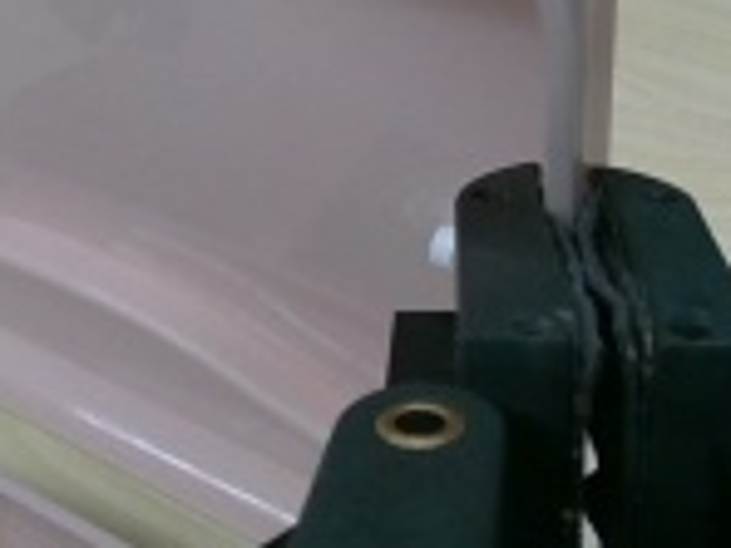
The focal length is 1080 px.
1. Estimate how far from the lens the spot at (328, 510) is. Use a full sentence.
The spot at (328, 510) has a depth from the camera of 6.4 cm.
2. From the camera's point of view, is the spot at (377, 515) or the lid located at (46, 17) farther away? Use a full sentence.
Comparing how far the lid located at (46, 17) and the spot at (377, 515) are from the camera, the farther is the lid located at (46, 17).
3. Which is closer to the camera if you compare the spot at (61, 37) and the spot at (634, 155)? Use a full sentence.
The spot at (61, 37) and the spot at (634, 155) differ in depth, and the closer of them is the spot at (61, 37).
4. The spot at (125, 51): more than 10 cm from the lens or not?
Yes.
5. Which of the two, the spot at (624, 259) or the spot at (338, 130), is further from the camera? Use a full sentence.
Checking the spot at (624, 259) against the spot at (338, 130), the farther from the camera turns out to be the spot at (338, 130).
